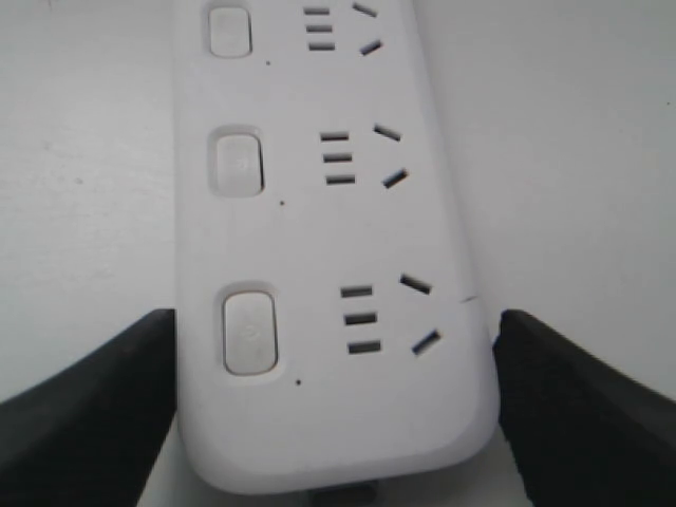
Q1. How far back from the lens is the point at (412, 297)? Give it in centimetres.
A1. 12.0 centimetres

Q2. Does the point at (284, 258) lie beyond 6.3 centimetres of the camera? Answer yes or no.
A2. Yes

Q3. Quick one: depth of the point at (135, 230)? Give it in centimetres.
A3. 14.9 centimetres

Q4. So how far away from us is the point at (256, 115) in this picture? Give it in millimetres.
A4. 133 millimetres

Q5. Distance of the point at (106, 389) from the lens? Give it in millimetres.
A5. 85 millimetres

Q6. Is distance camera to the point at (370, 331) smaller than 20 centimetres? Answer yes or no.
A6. Yes

